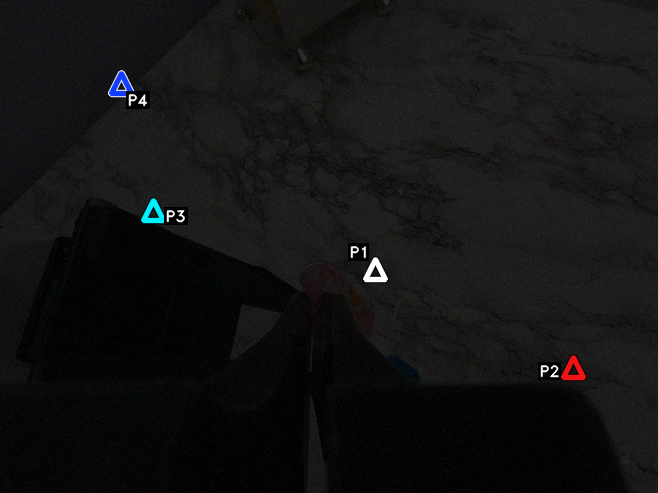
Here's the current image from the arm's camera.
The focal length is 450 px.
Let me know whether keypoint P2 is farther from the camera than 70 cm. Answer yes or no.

no

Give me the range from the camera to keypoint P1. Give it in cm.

41.7 cm

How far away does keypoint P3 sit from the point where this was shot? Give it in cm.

54.1 cm

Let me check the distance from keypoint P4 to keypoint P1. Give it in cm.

53.0 cm

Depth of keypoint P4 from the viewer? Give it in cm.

69.3 cm

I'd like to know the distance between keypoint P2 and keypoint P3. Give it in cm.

46.4 cm

